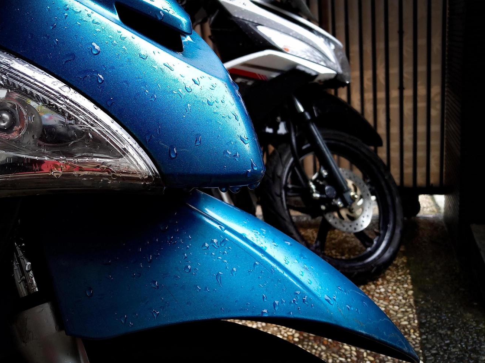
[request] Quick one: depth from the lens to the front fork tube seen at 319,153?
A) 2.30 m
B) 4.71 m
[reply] A
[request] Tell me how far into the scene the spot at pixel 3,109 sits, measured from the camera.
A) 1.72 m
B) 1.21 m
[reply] B
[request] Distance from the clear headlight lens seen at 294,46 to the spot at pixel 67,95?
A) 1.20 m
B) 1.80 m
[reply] A
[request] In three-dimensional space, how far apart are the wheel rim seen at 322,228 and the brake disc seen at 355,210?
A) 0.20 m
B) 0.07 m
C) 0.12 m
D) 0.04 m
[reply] C
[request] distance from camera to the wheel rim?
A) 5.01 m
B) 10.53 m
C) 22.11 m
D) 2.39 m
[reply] D
